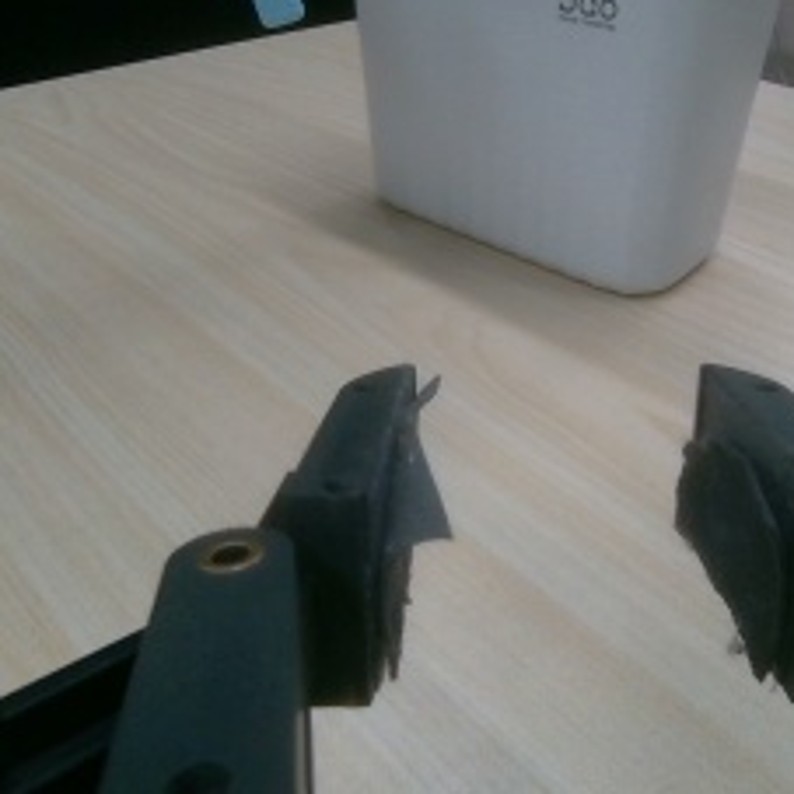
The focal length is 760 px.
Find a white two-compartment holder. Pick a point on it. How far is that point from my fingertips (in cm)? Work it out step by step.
Where the fingertips would meet: pixel (548, 418), depth ≈ 11.2 cm
White two-compartment holder: pixel (564, 68), depth ≈ 23.7 cm
Ahead = object depth - fingertip depth = 23.7 - 11.2 = 12.5 cm
Right of the fingertips ≈ 1.5 cm
Down from the fingertips ≈ -10.2 cm
Total distance = sqrt(ahead^2 + right^2 + down^2) = sqrt(12.5^2 + 1.5^2 + (-10.2)^2) = 16.2 cm
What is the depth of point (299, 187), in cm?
34.4
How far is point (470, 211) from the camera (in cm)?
29.6
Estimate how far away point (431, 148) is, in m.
0.292
